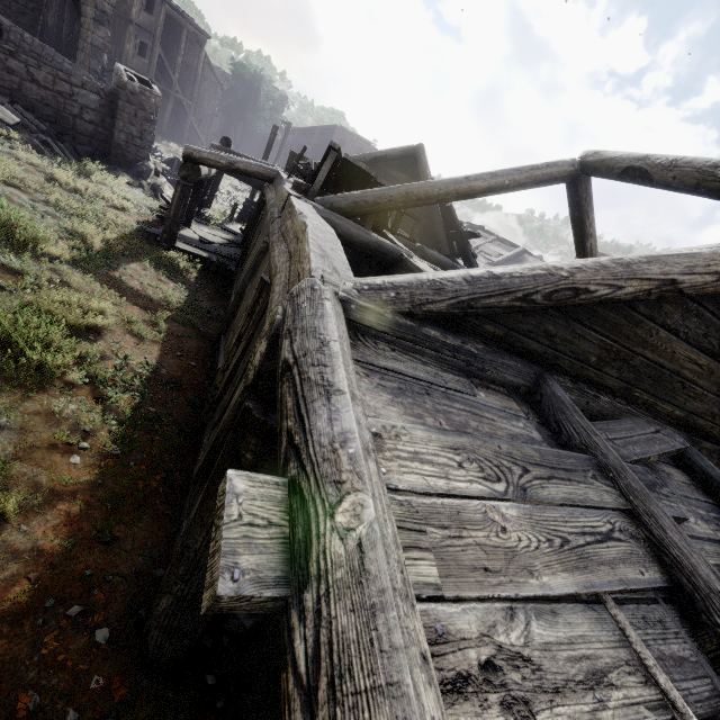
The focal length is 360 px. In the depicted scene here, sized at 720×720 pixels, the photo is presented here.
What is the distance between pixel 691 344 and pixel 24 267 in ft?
30.7

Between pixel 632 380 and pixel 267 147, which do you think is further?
pixel 267 147

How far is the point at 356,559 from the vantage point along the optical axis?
1.09m

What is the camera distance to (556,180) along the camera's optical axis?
701 cm

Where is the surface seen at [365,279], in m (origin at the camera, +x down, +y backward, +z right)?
(-0.58, -2.60, 0.04)

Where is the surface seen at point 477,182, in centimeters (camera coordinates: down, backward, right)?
(-330, -671, 219)

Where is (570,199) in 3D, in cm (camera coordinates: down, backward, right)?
(-332, -746, 437)

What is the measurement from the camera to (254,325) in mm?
4227

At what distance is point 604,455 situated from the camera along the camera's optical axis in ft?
8.45

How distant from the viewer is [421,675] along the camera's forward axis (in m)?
0.93

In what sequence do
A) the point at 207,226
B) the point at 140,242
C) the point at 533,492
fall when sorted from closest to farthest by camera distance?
the point at 533,492, the point at 140,242, the point at 207,226

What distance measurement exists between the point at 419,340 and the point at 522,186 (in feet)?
19.6

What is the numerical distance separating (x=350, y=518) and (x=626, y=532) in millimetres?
1918

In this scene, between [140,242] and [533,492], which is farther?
[140,242]

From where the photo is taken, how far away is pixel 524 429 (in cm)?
267

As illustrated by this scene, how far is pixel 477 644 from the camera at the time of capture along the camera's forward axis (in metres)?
1.24

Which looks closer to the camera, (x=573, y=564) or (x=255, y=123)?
(x=573, y=564)

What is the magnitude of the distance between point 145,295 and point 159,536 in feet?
18.1

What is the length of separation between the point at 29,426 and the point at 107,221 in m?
7.49

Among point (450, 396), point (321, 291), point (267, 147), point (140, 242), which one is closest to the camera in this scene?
point (321, 291)

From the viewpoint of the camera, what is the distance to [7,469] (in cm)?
362

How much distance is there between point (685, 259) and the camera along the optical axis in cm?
284

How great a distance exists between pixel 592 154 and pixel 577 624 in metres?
7.89
